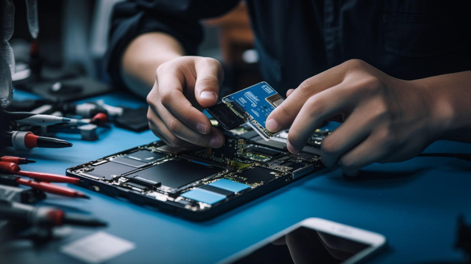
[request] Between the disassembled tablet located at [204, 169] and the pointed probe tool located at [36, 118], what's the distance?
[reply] 211 millimeters
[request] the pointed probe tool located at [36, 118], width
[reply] 12 millimeters
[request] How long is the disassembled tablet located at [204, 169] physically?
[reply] 222 millimeters
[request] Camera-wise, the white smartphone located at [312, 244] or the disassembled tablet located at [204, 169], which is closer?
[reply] The white smartphone
